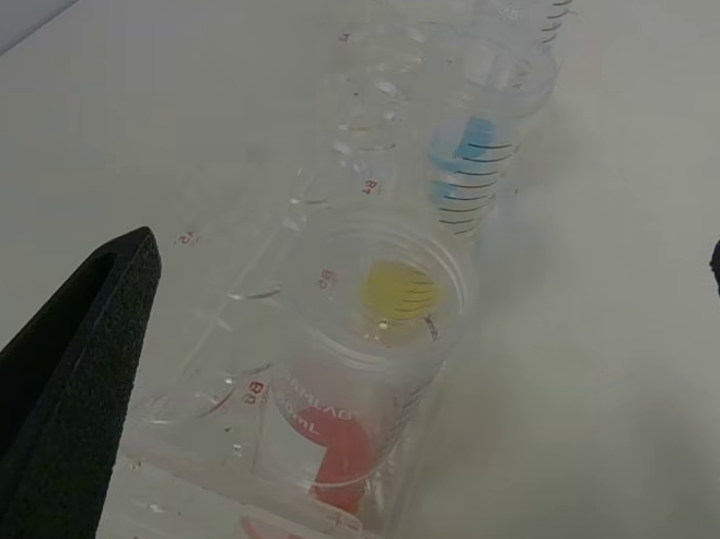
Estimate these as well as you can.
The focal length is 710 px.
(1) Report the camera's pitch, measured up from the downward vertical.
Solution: 41 degrees
